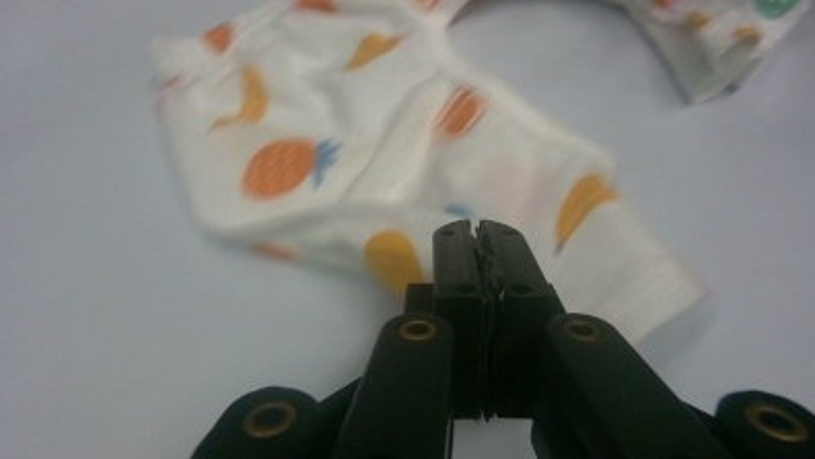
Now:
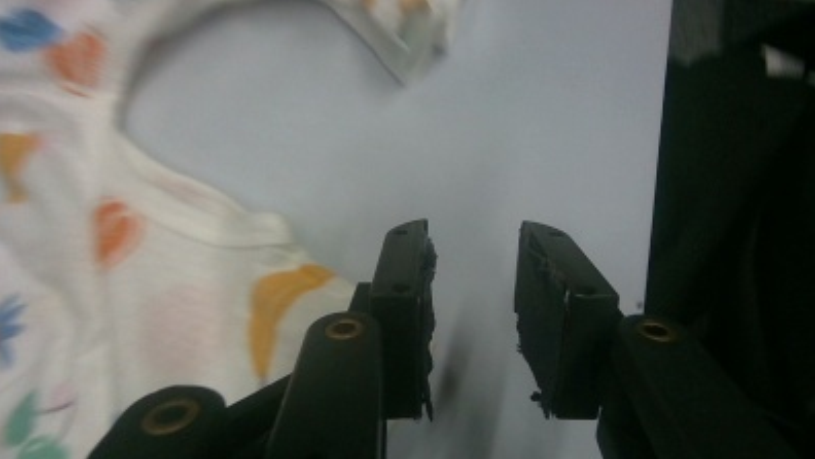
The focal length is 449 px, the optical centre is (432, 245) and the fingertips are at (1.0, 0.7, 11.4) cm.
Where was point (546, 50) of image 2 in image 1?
out of view
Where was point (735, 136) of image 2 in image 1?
out of view
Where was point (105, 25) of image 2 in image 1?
out of view
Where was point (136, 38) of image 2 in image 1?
out of view
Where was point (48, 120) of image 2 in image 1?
[407, 26]
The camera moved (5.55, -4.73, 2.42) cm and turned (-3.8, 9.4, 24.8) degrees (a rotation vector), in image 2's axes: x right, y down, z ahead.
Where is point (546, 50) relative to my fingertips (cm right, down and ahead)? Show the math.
Same point in image 1: out of view, so can't triangulate
Depth ≈ 18.6 cm
Right of the camera = (x - centre x) × depth / focal length = (546 - 432) × 18.6 / 449 = 4.7 cm
Down from the camera = (y - centre y) × depth / focal length = (50 - 245) × 18.6 / 449 = -8.1 cm
From the fingertips = (right, down, depth) - fingertips = (4.7, -8.1, 18.6) - (1.0, 0.7, 11.4) = (3.7, -8.8, 7.2) cm
Between the fingers? no
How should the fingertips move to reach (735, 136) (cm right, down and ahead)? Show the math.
Same point in image 1: out of view, so can't triangulate
Depth ≈ 21.0 cm
Right of the camera ≈ 14.4 cm
Down from the camera ≈ -5.2 cm
From the fingertips = (right, down, depth) - fingertips = (14.4, -5.2, 21.0) - (1.0, 0.7, 11.4) = (13.4, -5.9, 9.6) cm
Between the fingers? no
